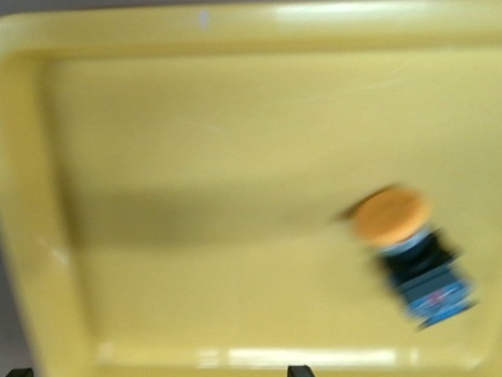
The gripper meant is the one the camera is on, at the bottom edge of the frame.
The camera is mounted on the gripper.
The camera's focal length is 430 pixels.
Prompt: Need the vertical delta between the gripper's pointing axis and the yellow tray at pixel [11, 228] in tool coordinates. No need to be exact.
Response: up by 0.05 metres

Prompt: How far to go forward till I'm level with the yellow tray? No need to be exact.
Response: 0.08 metres

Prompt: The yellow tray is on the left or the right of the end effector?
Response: left

